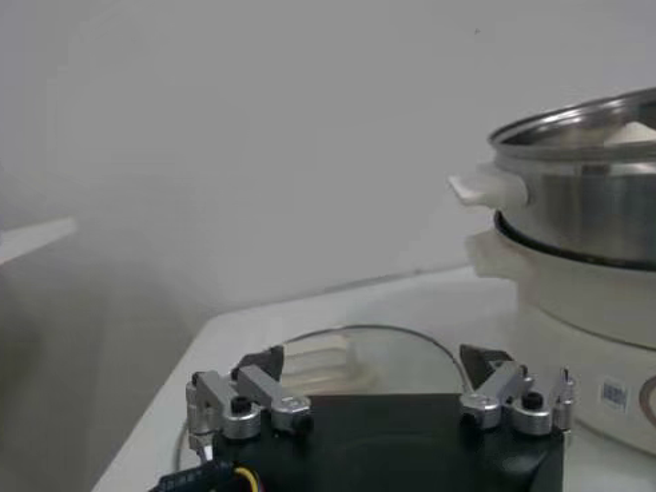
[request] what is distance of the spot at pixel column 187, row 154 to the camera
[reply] Approx. 651 millimetres
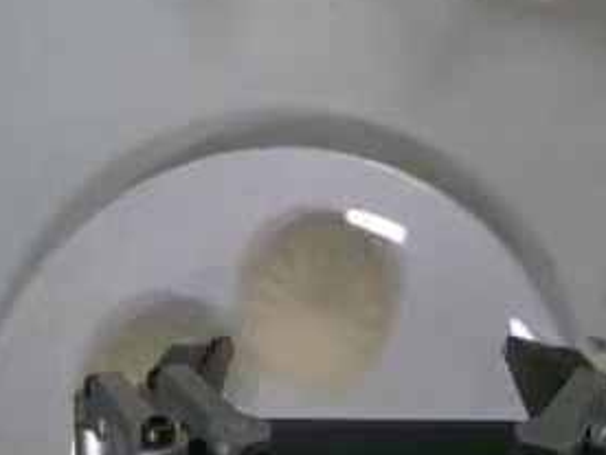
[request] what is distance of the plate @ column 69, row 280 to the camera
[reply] Approx. 368 millimetres
